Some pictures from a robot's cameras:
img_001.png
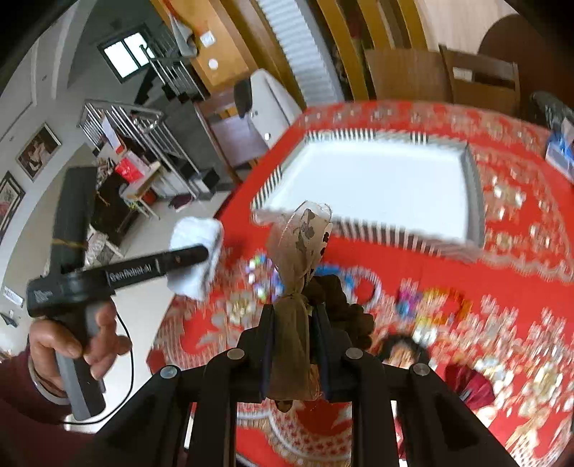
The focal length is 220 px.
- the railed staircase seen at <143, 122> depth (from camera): 1.54 meters
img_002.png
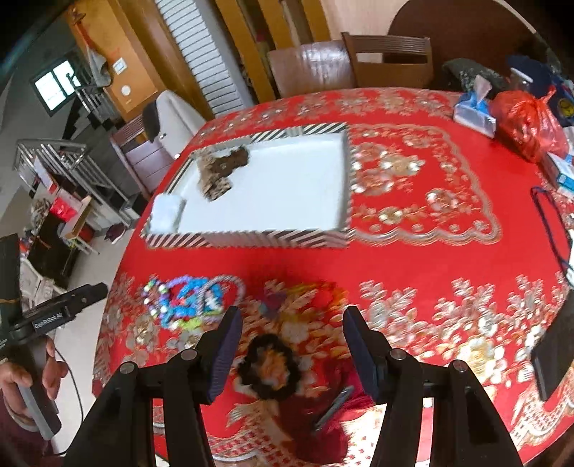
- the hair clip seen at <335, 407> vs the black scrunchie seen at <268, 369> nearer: The hair clip
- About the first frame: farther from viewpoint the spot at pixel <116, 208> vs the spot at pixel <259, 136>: The spot at pixel <116, 208>
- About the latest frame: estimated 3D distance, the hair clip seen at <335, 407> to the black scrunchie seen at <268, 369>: 0.08 meters
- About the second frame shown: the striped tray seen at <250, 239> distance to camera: 0.25 meters
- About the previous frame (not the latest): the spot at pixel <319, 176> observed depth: 0.37 meters
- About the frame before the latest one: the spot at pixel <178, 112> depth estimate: 2.44 meters
